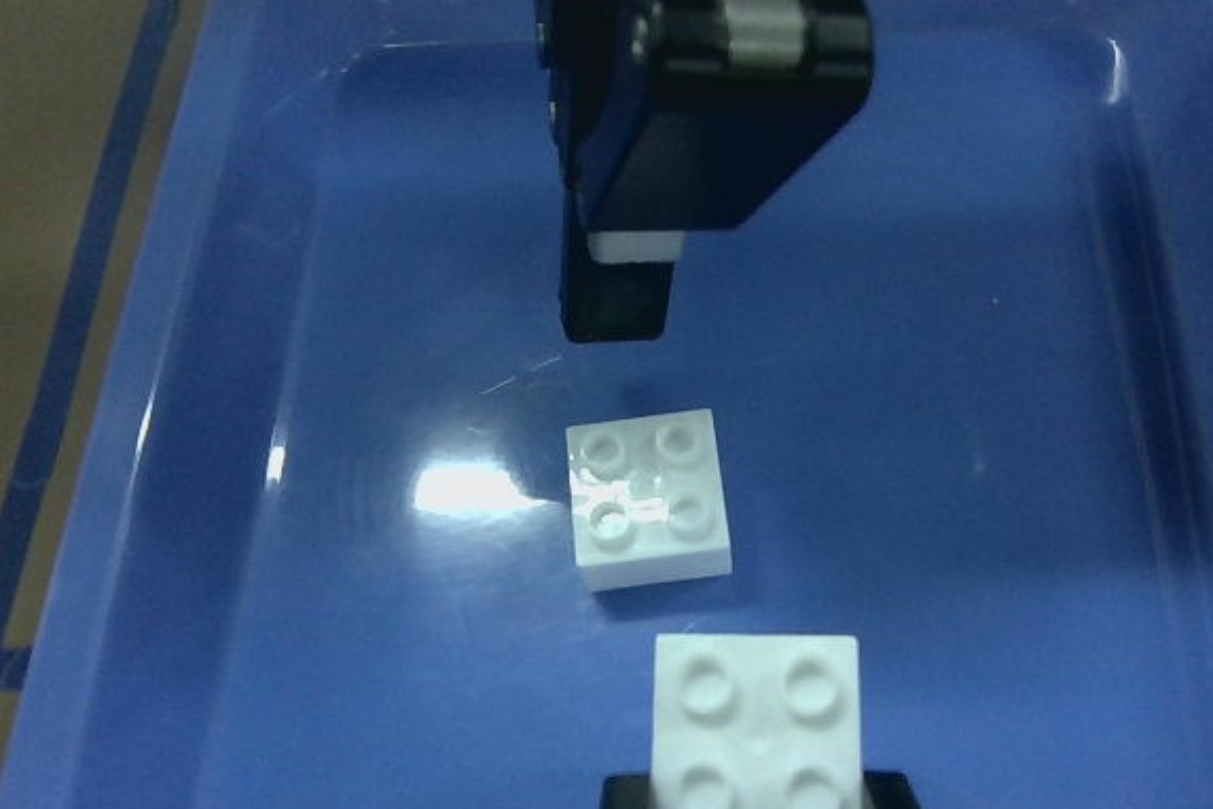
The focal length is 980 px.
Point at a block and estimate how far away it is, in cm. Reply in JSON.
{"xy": [754, 767], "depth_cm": 14.6}
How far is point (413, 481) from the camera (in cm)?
22.8
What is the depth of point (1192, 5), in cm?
23.9
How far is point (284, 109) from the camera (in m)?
0.25
